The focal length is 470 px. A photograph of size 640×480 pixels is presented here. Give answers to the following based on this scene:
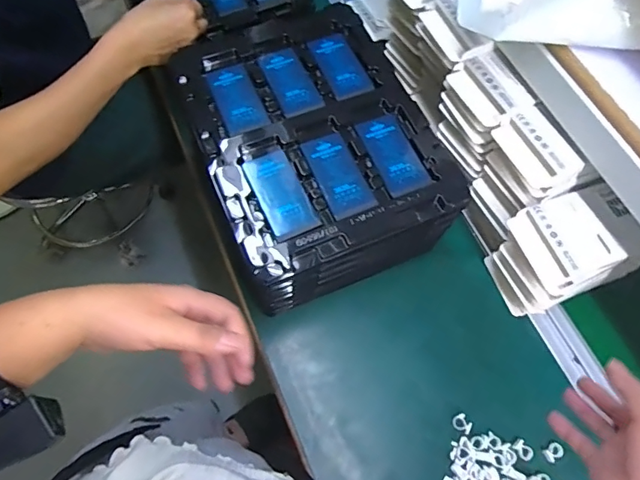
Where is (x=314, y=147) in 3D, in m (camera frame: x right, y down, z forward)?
(-0.006, -0.092, 0.453)

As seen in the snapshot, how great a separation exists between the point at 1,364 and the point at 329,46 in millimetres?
418

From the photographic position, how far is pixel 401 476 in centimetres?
49.3

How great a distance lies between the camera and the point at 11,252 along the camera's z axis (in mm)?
1400

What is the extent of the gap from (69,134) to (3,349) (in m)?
0.319

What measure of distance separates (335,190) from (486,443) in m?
0.308

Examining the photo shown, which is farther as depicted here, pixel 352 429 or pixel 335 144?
pixel 352 429

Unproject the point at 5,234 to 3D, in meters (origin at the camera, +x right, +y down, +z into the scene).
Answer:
(-0.908, -0.020, 1.330)

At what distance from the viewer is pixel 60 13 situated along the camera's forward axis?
2.772 feet

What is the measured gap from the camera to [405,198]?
1.427ft

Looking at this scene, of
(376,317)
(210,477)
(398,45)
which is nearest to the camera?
(210,477)

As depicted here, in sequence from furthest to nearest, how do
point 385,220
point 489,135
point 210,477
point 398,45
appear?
point 398,45
point 489,135
point 385,220
point 210,477

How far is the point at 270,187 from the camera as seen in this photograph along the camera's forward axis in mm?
434

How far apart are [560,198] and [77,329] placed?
451 millimetres

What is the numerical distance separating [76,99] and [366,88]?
12.64 inches

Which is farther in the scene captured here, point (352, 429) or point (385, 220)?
point (352, 429)

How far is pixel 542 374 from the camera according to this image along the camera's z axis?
53.2cm

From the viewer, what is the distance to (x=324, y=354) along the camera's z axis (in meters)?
0.534

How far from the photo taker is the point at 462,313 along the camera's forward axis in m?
0.535

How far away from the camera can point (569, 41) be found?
1.311 ft

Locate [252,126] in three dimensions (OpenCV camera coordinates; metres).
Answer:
(-0.068, -0.115, 0.460)

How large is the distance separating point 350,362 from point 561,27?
38.8 centimetres

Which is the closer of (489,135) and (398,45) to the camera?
(489,135)
